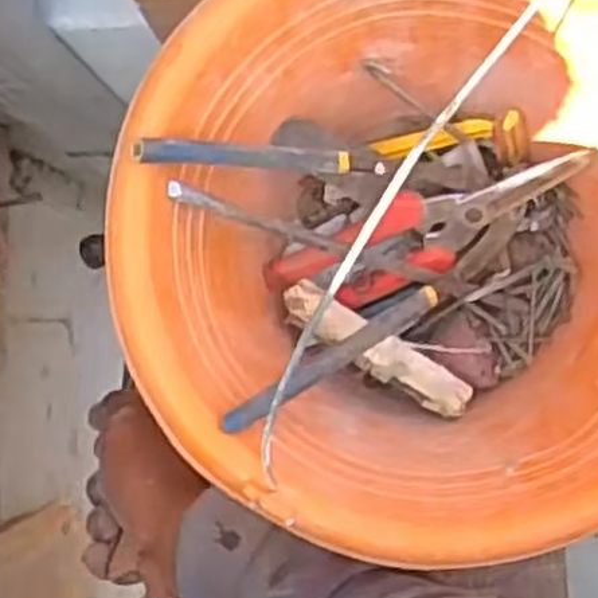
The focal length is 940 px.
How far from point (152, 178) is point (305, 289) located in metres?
0.13

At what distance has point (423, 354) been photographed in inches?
18.81

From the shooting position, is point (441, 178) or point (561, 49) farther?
point (441, 178)

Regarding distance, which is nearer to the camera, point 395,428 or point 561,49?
point 561,49

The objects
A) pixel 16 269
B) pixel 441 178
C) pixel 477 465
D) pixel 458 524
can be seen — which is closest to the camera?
pixel 458 524

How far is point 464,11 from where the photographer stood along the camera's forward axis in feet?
1.33

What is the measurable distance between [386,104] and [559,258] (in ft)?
0.42

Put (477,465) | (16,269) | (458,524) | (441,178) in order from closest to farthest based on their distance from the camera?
(458,524) < (477,465) < (441,178) < (16,269)

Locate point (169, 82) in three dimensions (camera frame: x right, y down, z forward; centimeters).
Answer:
(-5.0, -8.5, 37.5)

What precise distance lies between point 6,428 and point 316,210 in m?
0.35

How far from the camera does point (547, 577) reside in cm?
51.6

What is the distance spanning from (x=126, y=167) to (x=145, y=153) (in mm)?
17

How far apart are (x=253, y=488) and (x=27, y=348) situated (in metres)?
0.47

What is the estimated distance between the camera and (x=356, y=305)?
487 mm

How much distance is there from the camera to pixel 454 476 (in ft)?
1.33

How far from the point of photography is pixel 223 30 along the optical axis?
0.37 m

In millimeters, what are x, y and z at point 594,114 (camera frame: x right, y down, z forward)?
(138, -86, 428)

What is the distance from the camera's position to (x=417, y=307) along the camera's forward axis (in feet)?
1.40

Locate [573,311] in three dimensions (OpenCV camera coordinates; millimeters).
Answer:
(147, 6, 495)

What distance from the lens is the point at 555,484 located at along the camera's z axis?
369mm

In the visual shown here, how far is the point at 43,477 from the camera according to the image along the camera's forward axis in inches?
31.64

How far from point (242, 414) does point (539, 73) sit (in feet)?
0.70

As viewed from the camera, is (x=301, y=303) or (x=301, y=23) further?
(x=301, y=303)
